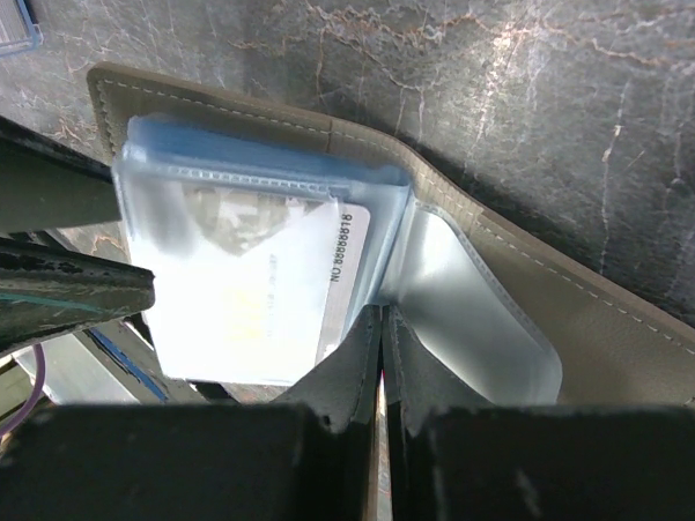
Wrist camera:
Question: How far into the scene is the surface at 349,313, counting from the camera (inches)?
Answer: 5.9

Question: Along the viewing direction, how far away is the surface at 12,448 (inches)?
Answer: 1.3

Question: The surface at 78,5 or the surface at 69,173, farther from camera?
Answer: surface at 78,5

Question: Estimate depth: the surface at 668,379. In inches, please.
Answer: 3.9

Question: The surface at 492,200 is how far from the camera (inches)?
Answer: 4.3

